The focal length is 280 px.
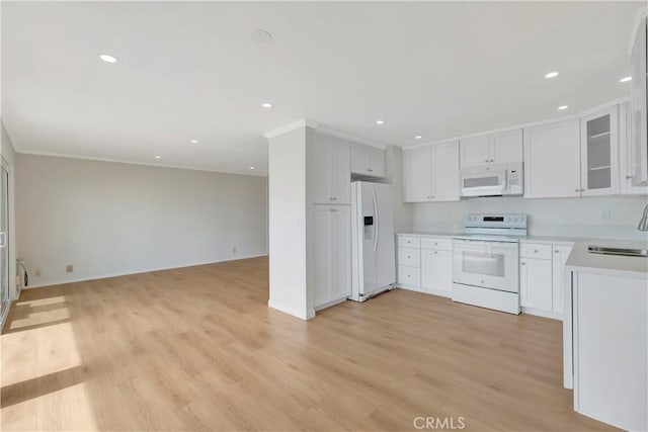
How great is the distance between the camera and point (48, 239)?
501cm

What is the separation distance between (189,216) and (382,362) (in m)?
5.97

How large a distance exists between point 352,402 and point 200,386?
112cm

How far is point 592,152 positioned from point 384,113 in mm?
2386

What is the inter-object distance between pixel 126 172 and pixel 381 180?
5235mm

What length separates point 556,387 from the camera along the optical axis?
2.01 metres

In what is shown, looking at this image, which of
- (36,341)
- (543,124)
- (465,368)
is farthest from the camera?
(543,124)

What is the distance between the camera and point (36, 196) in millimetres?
4922

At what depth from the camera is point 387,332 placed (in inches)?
118

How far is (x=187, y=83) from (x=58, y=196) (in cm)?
470

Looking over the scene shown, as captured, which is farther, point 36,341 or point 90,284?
point 90,284

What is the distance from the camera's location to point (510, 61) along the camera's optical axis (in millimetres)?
2039

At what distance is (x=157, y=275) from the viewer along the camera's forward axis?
19.2 ft

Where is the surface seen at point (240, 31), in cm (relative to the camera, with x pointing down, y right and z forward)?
(-109, -49, 166)

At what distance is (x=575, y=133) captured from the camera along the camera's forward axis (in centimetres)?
328

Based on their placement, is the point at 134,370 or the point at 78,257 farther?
the point at 78,257

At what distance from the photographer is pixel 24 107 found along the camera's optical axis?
277 cm

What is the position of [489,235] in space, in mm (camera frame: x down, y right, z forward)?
(265, 2281, 3891)

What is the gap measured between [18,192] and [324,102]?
5.57m

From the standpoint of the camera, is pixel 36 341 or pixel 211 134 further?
pixel 211 134

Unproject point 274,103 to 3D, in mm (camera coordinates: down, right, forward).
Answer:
(-1109, -485, 2787)

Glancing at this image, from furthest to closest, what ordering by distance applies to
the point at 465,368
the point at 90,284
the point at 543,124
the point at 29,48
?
the point at 90,284 → the point at 543,124 → the point at 465,368 → the point at 29,48

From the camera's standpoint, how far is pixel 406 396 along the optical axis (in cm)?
196
